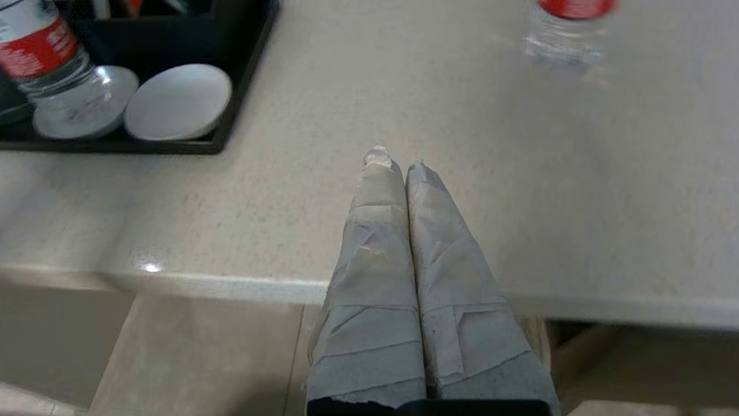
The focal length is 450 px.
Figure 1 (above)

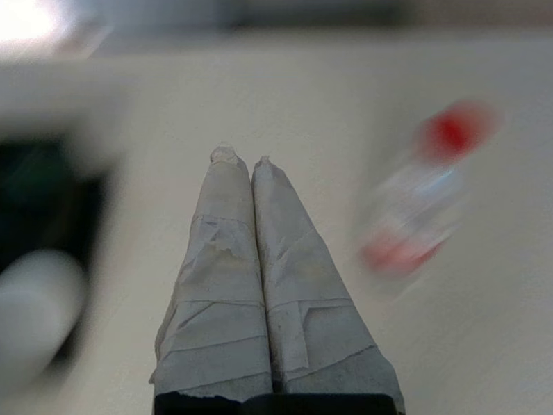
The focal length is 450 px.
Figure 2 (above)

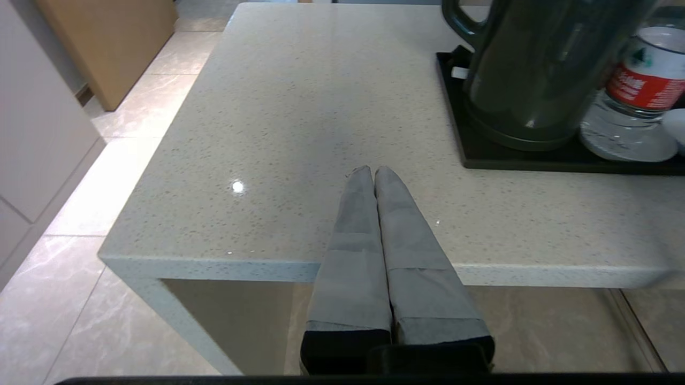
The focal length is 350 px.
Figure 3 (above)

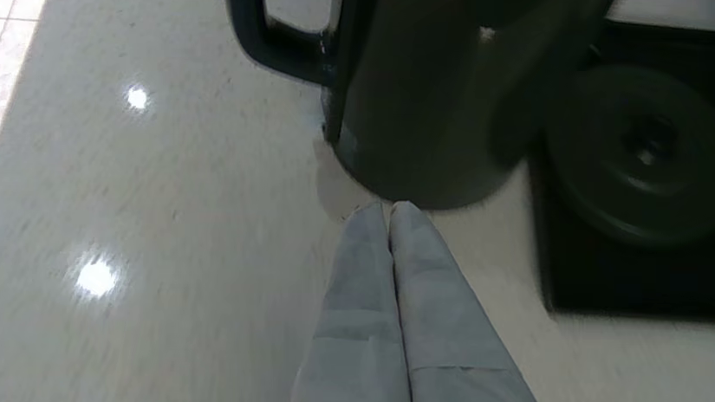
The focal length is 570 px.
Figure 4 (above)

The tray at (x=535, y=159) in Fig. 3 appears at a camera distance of thirty-nine centimetres.
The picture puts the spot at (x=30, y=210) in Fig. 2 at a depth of forty-three centimetres.
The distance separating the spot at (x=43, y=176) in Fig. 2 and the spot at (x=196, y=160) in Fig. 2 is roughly seventeen centimetres.
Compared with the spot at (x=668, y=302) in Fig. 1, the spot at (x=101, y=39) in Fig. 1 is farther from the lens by fifteen centimetres.
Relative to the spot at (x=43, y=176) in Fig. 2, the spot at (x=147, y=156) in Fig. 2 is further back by eight centimetres.
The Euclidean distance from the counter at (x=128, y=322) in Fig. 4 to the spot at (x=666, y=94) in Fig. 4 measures thirty-nine centimetres.
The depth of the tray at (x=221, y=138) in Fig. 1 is forty centimetres.
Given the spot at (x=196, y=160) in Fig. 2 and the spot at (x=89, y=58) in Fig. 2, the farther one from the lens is the spot at (x=89, y=58) in Fig. 2.
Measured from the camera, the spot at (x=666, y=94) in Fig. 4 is forty-one centimetres away.
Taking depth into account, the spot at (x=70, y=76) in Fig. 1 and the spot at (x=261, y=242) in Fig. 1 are twenty-four centimetres apart.
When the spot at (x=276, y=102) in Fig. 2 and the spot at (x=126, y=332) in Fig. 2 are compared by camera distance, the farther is the spot at (x=276, y=102) in Fig. 2.
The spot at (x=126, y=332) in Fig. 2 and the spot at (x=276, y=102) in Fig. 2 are thirty-three centimetres apart.
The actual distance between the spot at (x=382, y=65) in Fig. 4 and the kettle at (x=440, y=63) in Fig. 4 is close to three centimetres.
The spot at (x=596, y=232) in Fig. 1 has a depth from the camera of thirty-two centimetres.
